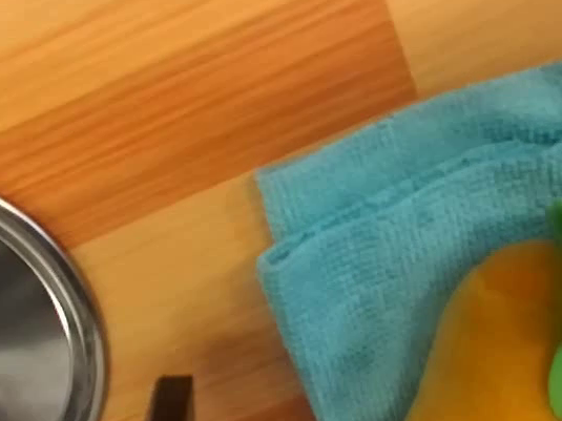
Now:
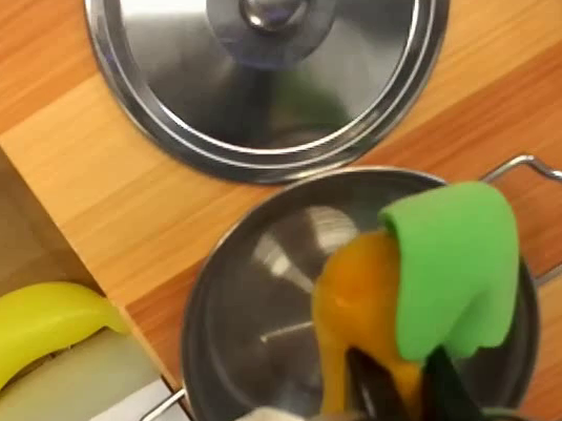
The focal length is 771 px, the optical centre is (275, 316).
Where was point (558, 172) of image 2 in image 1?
out of view
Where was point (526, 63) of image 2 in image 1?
out of view
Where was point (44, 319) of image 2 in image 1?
out of view
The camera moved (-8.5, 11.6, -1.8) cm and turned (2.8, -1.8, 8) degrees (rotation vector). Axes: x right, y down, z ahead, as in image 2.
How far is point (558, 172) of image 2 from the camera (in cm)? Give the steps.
In image 1: out of view, so can't triangulate
Estimated depth ~ 23.0 cm
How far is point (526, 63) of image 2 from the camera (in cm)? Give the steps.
In image 1: out of view, so can't triangulate
Estimated depth ~ 22.1 cm
